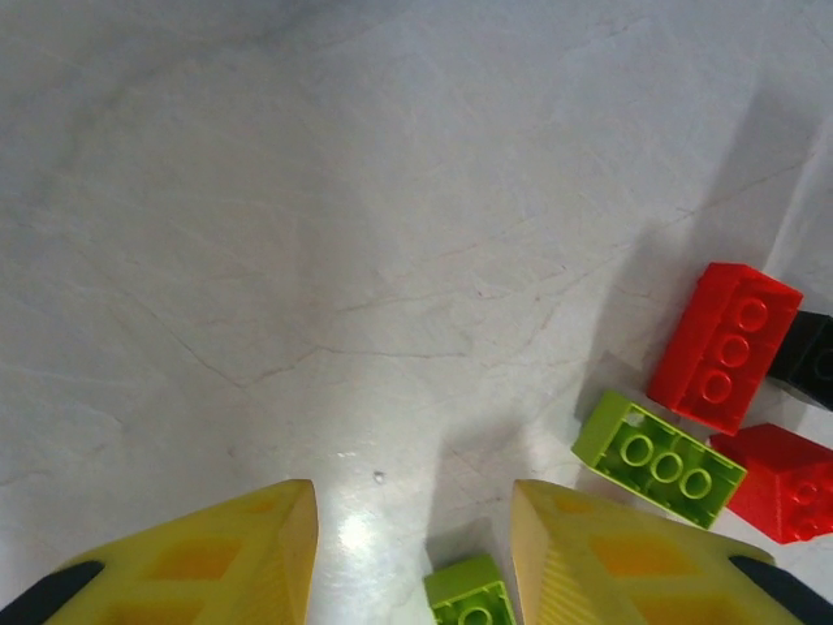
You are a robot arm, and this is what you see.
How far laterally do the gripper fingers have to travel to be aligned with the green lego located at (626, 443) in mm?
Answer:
86 right
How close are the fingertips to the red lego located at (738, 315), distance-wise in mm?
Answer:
173
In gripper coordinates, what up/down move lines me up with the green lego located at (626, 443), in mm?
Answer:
63 down
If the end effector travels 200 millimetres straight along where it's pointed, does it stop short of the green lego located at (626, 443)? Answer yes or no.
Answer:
No.
